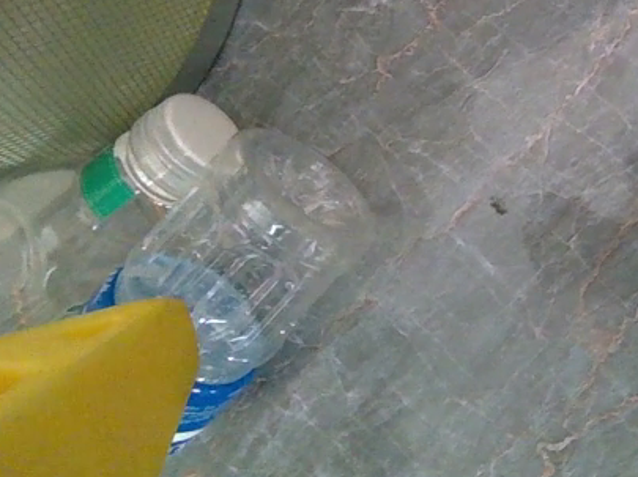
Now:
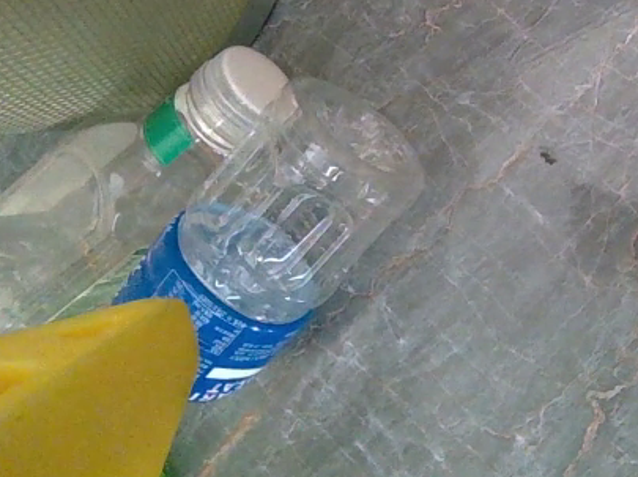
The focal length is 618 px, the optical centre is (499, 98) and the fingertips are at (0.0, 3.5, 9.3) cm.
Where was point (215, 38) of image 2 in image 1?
[158, 84]
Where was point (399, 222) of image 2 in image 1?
[348, 274]
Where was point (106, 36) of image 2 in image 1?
[38, 88]
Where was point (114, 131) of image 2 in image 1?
[48, 180]
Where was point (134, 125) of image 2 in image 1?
[71, 173]
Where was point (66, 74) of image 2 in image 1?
out of view
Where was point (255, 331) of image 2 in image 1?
[197, 393]
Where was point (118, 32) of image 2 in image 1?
[52, 83]
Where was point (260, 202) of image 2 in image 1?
[206, 257]
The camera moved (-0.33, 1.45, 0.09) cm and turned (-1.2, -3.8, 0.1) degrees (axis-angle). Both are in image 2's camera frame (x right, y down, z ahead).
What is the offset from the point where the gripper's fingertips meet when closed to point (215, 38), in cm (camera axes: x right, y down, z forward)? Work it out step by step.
Match in image 1: (158, 84)
Lens distortion: small
With the camera's turn undone = (158, 84) rotated by (1.2, 3.8, -0.1) degrees = (209, 72)
Parallax in y = 72 - 38 = 34 px
Pixels from centre = 72 - 98 = -26 px
Depth = (focal length × move down - pixels from centre × move ahead) / parallax = (618 × 1.45 - (-26) × 0.09) / 34 = (896.1 - (-2.34)) / 34 = 898.44 / 34 = 26.4 cm
Right of the camera = (x - centre x) × depth / focal length = (215 - 499) × 26.4 / 618 = -12.1 cm
Down from the camera = (y - centre y) × depth / focal length = (38 - 98) × 26.4 / 618 = -2.6 cm
Offset = (right, down, depth) - fingertips = (-12.1, -2.6, 26.4) - (0.0, 3.5, 9.3) = (-12.1, -6.1, 17.1) cm
Is that point where the fingertips would close? no
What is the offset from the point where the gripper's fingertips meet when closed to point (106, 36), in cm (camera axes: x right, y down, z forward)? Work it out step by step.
Match in image 1: (38, 88)
Lens distortion: small
With the camera's turn undone = (38, 88) rotated by (1.2, 3.8, -0.1) degrees = (99, 77)
Parallax in y = 77 - 36 = 41 px
Pixels from centre = 77 - 98 = -21 px
Depth = (focal length × move down - pixels from centre × move ahead) / parallax = (618 × 1.45 - (-21) × 0.09) / 41 = (896.1 - (-1.89)) / 41 = 897.99 / 41 = 21.9 cm
Right of the camera ≈ -14.1 cm
Down from the camera ≈ -2.2 cm
Offset = (right, down, depth) - fingertips = (-14.1, -2.2, 21.9) - (0.0, 3.5, 9.3) = (-14.1, -5.7, 12.6) cm
Is that point where the fingertips would close? no
